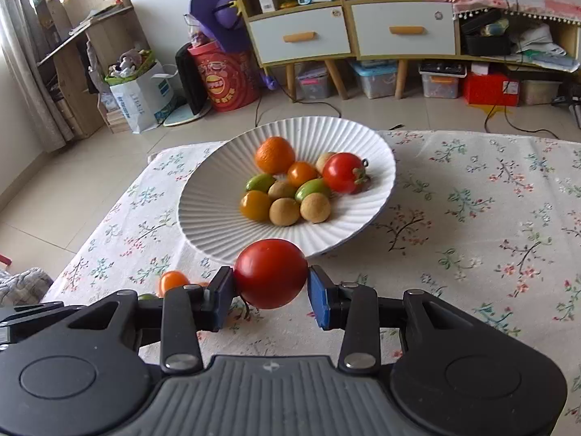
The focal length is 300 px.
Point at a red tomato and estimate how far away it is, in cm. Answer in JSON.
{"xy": [271, 270], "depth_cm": 13.5}
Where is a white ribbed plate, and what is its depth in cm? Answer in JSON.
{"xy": [212, 224], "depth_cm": 27.3}
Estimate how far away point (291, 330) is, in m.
0.207
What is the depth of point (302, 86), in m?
1.176
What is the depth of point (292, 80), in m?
1.168
